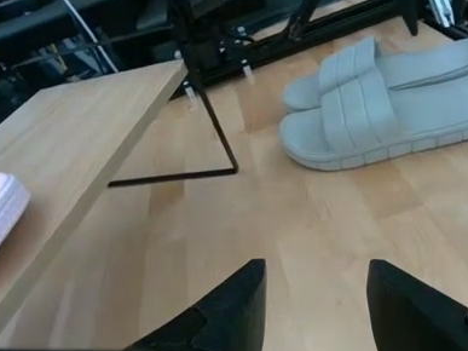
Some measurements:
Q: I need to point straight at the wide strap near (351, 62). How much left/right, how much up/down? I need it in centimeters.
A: 7.5 to the right, then 6.2 up
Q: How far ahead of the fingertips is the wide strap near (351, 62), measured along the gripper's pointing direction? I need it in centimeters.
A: 41.3
